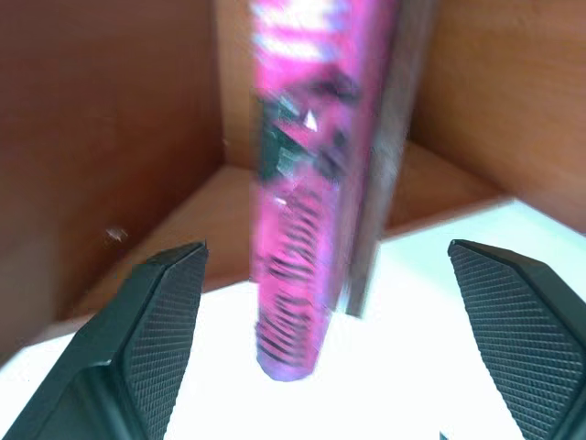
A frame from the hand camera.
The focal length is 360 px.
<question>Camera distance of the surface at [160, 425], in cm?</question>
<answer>~7.1 centimetres</answer>
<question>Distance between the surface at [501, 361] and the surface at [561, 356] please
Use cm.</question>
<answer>~2.0 centimetres</answer>
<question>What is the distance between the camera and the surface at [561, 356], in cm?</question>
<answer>~6.2 centimetres</answer>
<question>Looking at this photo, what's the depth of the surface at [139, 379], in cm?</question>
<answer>~6.3 centimetres</answer>
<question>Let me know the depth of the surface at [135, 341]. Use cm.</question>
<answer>~6.2 centimetres</answer>
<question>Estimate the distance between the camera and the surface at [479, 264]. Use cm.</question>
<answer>~9.0 centimetres</answer>
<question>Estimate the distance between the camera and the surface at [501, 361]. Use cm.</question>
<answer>~8.1 centimetres</answer>
